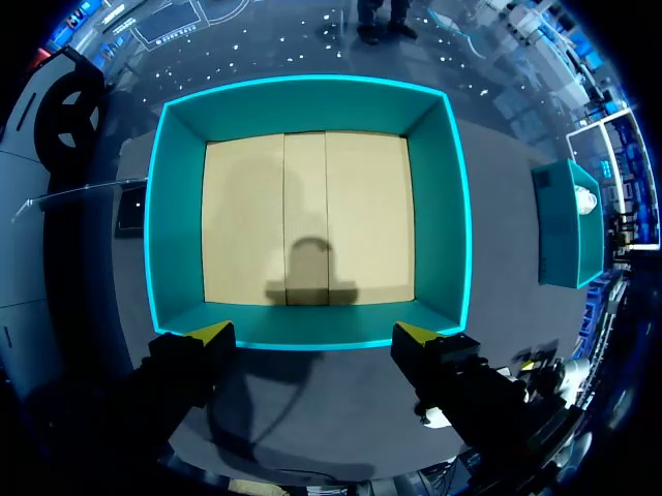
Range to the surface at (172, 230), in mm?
~245 mm.
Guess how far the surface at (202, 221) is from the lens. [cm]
~32.6 cm.
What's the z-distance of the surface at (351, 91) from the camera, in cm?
~21.9 cm.
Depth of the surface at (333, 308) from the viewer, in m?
~0.318 m.
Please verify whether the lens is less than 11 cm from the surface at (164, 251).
No.
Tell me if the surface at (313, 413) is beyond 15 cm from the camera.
Yes.
